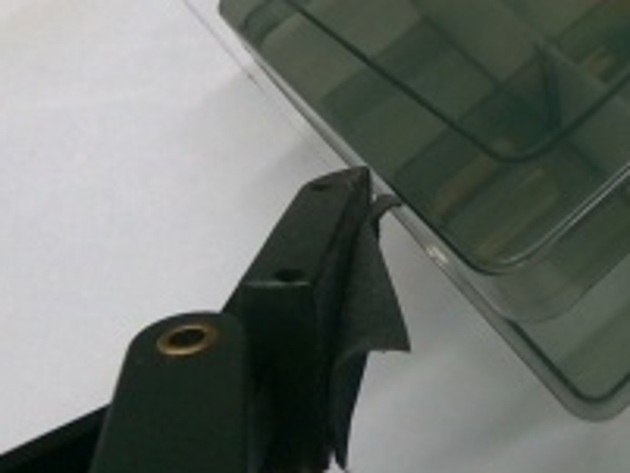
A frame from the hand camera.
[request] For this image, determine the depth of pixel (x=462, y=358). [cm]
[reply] About 17.0 cm.
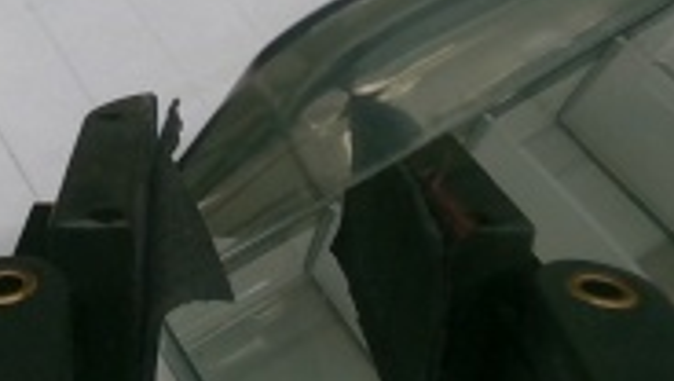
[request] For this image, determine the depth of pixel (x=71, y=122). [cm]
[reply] About 23.8 cm.
